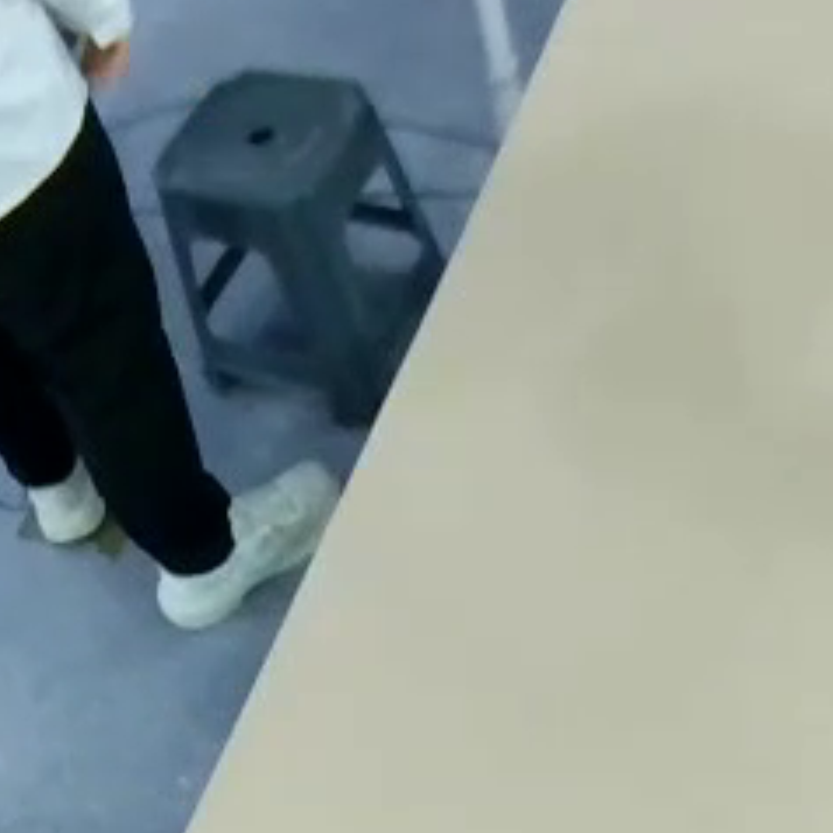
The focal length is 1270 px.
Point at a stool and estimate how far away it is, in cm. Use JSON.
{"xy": [267, 169], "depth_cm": 162.8}
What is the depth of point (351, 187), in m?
1.67
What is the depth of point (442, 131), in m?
2.19
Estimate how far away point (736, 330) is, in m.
0.74
